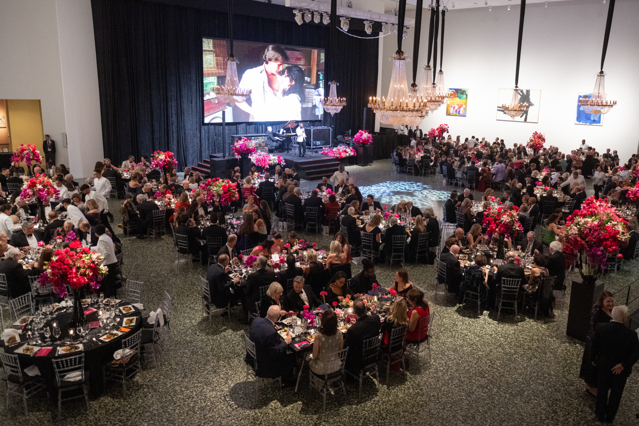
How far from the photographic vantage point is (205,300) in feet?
24.8

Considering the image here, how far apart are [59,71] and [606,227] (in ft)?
54.3

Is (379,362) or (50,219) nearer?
(379,362)

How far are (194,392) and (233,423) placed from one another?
29.9 inches

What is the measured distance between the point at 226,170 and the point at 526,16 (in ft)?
49.3

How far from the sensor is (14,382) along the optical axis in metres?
5.36

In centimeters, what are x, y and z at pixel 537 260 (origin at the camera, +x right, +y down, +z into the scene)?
(348, 77, 775)

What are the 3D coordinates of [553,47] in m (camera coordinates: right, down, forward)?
(10.07, -7.16, 20.92)

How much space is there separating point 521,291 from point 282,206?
6.46 meters

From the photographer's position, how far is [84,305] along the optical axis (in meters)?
6.42

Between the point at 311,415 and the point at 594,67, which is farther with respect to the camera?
the point at 594,67

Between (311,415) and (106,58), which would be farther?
(106,58)

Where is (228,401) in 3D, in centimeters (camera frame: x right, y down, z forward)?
(-107, 221, 569)

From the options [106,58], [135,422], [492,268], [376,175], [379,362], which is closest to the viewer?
[135,422]

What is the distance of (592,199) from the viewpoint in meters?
7.40

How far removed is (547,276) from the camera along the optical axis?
7.73 meters

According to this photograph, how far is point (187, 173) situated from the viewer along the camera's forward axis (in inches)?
521

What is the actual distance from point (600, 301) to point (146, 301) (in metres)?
6.69

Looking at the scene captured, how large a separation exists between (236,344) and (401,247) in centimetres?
418

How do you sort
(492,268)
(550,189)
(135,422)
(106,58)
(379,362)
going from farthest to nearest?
(106,58) → (550,189) → (492,268) → (379,362) → (135,422)

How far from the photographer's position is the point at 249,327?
7.43 meters

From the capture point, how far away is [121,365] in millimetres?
5805

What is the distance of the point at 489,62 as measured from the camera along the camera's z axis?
904 inches
